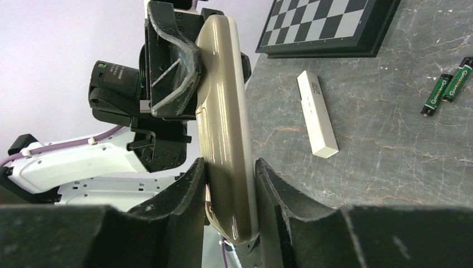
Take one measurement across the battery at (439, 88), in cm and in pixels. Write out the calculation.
Physical span ≈ 4.4 cm
Opposite edges: (425, 115), (448, 74)
Apparent span = √((448 − 425)² + (115 − 74)²) = 47 px
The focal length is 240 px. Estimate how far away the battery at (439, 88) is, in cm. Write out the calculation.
Depth = focal length × physical span ÷ apparent span = 240 × 4.4 ÷ 47 = 22.5 cm
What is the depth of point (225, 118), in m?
0.13
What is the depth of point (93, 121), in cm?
65.3
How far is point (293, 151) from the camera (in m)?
0.42
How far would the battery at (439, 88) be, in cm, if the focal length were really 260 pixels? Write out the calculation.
Depth = focal length × physical span ÷ apparent span = 260 × 4.4 ÷ 47 = 24.3 cm
